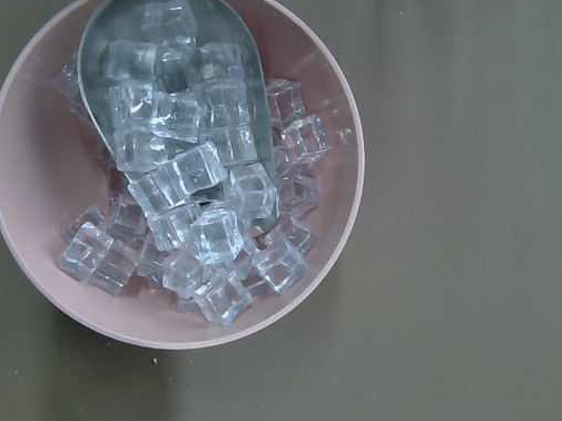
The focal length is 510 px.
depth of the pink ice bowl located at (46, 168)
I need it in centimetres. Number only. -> 31
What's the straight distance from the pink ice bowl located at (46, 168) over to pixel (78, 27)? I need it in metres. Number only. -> 0.09
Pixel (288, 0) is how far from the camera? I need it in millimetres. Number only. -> 372
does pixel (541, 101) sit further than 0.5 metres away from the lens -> No
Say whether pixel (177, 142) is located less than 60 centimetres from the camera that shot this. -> Yes
